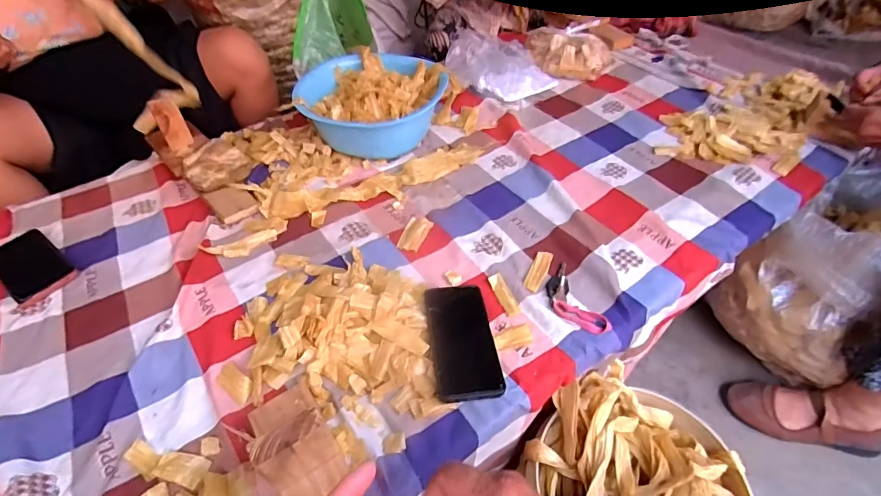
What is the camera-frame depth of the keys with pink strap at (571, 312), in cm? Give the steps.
Edge pixels: (559, 264), (610, 330)
True size parallel to the image plane ≈ 11.1 cm
Apparent size = sqrt((610 - 559)^2 + (330 - 264)^2) = 83 px
Focal length ≈ 460 px
Depth = focal length * true size / apparent size = 460 * 11.1 / 83 = 61.5 cm
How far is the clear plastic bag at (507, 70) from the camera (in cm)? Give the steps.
Edge pixels: (449, 48), (558, 84)
True size parallel to the image plane ≈ 25.8 cm
Apparent size = sqrt((558 - 449)^2 + (84 - 48)^2) = 115 px
Depth = focal length * true size / apparent size = 460 * 25.8 / 115 = 103.2 cm
